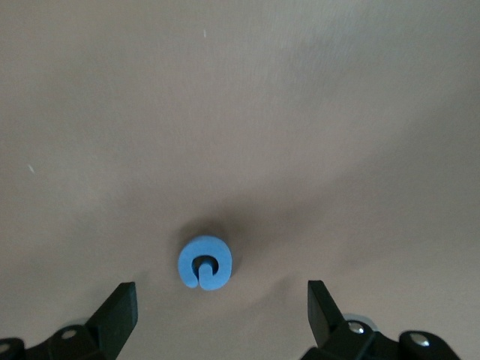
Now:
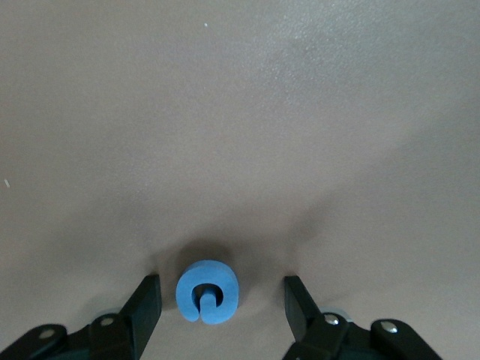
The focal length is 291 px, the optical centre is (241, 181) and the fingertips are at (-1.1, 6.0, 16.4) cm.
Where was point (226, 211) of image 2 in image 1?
[223, 194]
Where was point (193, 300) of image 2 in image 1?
[193, 269]
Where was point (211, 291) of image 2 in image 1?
[209, 262]
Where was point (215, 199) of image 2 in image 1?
[212, 184]
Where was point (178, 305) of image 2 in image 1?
[180, 274]
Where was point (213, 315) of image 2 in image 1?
[210, 282]
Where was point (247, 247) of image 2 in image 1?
[242, 225]
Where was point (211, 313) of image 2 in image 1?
[208, 280]
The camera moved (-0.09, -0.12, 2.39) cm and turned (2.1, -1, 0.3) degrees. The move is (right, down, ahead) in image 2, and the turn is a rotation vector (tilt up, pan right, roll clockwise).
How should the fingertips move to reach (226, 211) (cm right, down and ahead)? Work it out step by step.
In image 1: (223, 194)
Lens distortion: small
Corrected for the turn = (223, 194) rotated by (-2.1, 1, -0.3) degrees = (228, 205)
Disparity in y = 205 − 211 = -6 px, too small to triangulate
Estimated depth ≈ 14.5 cm
Right of the camera = (x − centre x) × depth ÷ focal length = (226 − 241) × 14.5 ÷ 291 = -0.7 cm
Down from the camera = (y − centre y) × depth ÷ focal length = (211 − 181) × 14.5 ÷ 291 = 1.5 cm
From the fingertips = (right, down, depth) − fingertips = (-0.7, 1.5, 14.5) − (-1.1, 6.0, 16.4) = (0.4, -4.5, -1.9) cm
Between the fingers? no
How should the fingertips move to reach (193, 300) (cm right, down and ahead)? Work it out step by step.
In image 1: (193, 269)
Lens distortion: small
Corrected for the turn = (193, 269) rotated by (-2.1, 1, -0.3) degrees = (198, 281)
Disparity in y = 281 − 300 = -19 px
Pixels from centre = 281 − 181 = 100 px
Depth = (focal length × move down − pixels from centre × move ahead) ÷ disparity = (291 × (-0.12) − 100 × 2.39) ÷ (-19) = (-34.92 − 239) ÷ (-19) = -273.92 ÷ (-19) = 14.4 cm
Right of the camera = (x − centre x) × depth ÷ focal length = (193 − 241) × 14.4 ÷ 291 = -2.4 cm
Down from the camera = (y − centre y) × depth ÷ focal length = (300 − 181) × 14.4 ÷ 291 = 5.9 cm
From the fingertips = (right, down, depth) − fingertips = (-2.4, 5.9, 14.4) − (-1.1, 6.0, 16.4) = (-1.3, -0.1, -2.0) cm
Between the fingers? yes
